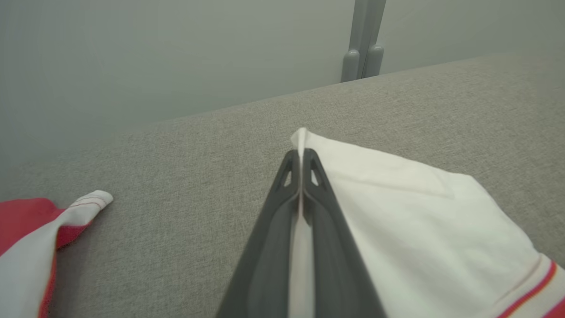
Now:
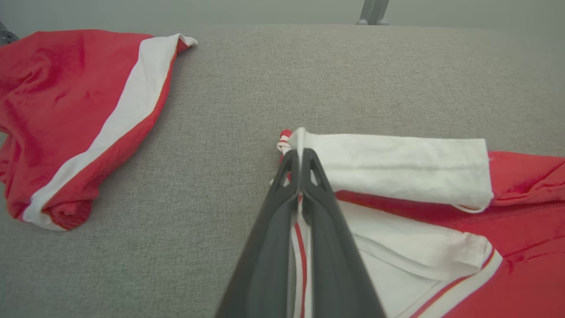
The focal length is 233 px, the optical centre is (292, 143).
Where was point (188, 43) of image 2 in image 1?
[88, 217]
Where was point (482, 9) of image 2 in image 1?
[490, 13]
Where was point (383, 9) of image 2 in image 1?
[375, 35]
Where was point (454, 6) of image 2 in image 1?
[459, 16]
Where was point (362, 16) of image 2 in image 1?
[351, 48]
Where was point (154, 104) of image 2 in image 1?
out of view
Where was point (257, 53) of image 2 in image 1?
[212, 204]
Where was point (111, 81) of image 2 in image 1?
out of view
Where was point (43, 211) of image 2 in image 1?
out of view
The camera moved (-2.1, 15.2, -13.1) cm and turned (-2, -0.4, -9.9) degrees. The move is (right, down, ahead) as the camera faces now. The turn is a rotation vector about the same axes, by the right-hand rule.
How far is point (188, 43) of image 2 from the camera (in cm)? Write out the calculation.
Match in image 1: (88, 217)
Lens distortion: too large to triangulate
Estimated depth ~ 29.9 cm
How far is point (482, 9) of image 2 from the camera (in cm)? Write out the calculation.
Match in image 1: (490, 13)
Lens distortion: too large to triangulate
Estimated depth ~ 68.8 cm
